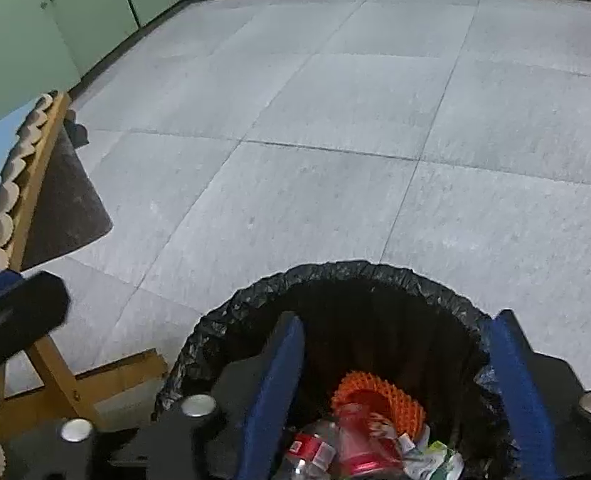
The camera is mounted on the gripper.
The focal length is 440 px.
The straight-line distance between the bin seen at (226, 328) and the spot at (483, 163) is 706 mm.
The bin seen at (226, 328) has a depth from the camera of 440 mm.
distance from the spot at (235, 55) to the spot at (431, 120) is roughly 901 mm
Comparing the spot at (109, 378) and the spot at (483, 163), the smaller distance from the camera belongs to the spot at (109, 378).
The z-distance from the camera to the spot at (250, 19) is 1813 mm.
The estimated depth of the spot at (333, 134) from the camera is 1086 mm.
